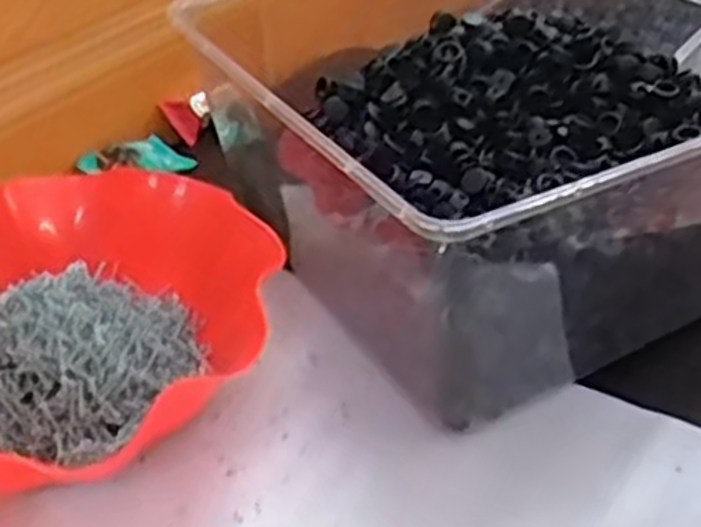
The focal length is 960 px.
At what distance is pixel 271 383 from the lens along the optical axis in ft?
1.733

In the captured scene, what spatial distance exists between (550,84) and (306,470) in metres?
0.305

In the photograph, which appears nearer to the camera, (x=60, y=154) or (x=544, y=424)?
(x=544, y=424)

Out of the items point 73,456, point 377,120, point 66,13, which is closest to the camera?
point 73,456

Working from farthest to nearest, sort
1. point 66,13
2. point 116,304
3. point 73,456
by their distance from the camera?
point 66,13, point 116,304, point 73,456

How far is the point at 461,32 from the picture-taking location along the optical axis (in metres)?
0.648

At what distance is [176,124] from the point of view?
0.751m

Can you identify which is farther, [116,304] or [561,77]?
[561,77]

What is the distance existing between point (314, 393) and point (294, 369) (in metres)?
0.024

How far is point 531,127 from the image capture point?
602 millimetres

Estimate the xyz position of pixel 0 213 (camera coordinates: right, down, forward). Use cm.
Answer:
(-19.7, -2.9, 56.6)

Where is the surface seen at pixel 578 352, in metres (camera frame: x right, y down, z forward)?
(0.119, 0.046, 0.491)

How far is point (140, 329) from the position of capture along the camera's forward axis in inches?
20.36

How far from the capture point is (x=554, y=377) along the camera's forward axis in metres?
0.496

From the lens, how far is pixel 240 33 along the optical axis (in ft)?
2.592

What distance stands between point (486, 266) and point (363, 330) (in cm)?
11.0

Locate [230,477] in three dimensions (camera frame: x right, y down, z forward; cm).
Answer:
(-5.7, 10.3, 47.7)

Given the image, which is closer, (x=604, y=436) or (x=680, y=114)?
(x=604, y=436)

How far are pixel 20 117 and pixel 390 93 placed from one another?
26.8cm

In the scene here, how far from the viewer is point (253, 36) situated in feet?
2.621

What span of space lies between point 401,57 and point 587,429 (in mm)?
279

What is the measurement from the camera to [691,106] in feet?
1.872

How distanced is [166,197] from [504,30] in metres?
0.247
